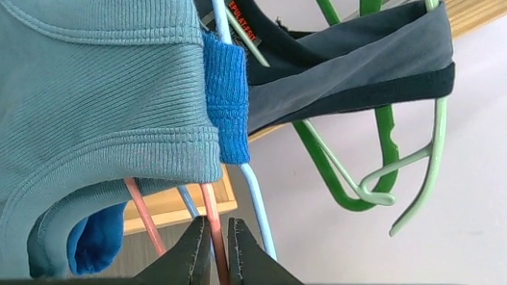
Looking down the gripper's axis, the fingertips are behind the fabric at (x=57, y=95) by 3.4 cm.
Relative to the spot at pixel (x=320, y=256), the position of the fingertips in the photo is higher.
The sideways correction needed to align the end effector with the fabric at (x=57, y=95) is 6.2 cm to the left.
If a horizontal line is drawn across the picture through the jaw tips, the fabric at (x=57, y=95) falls above it.
